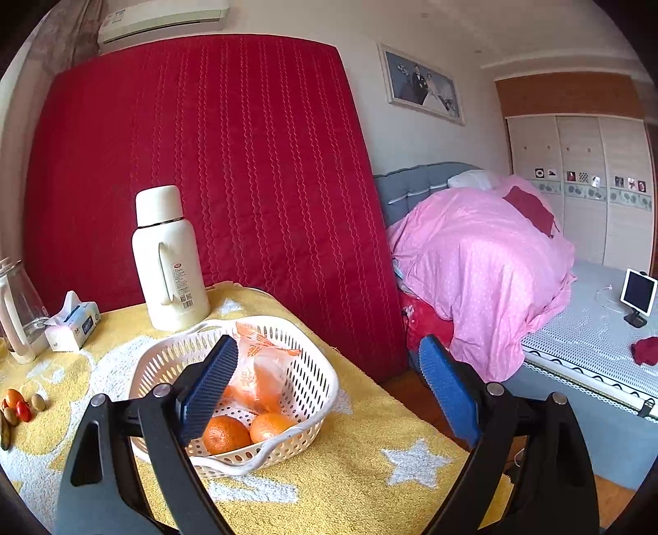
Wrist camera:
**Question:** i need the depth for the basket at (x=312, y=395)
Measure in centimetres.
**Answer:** about 19.7cm

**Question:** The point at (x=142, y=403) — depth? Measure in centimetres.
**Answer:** about 5.8cm

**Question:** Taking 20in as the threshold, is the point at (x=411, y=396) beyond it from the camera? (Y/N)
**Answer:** Y

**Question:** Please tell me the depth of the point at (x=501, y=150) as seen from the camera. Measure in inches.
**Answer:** about 97.9in

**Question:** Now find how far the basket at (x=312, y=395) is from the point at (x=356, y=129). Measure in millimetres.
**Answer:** about 1277mm

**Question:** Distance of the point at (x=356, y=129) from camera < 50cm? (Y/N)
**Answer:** N

